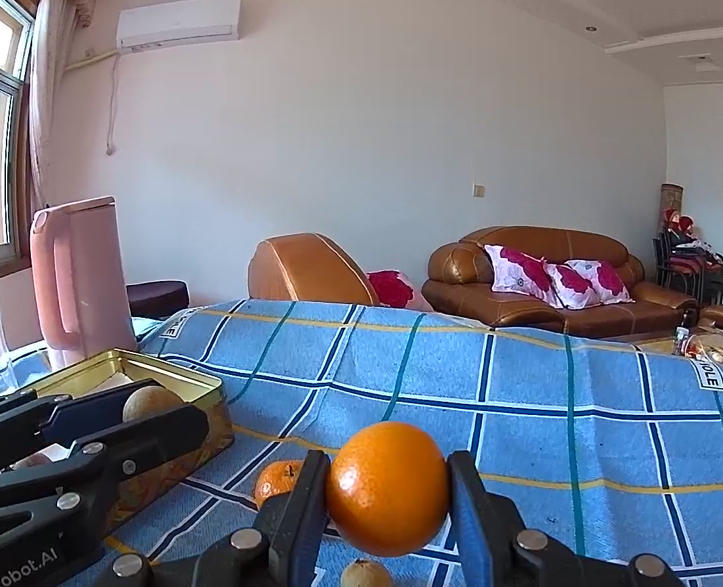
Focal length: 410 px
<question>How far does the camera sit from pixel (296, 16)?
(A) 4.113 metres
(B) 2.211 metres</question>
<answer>B</answer>
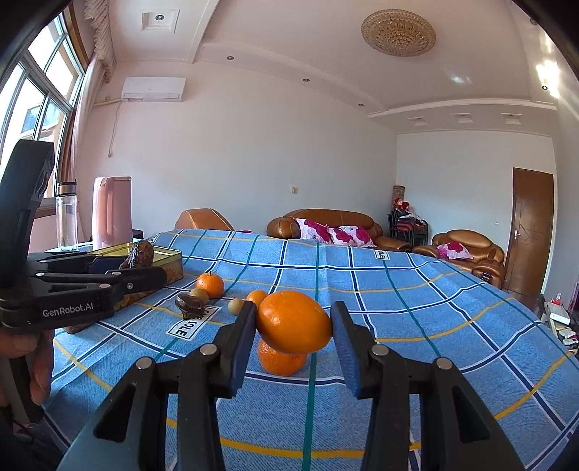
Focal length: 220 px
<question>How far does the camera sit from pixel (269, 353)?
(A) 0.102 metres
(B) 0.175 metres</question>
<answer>B</answer>
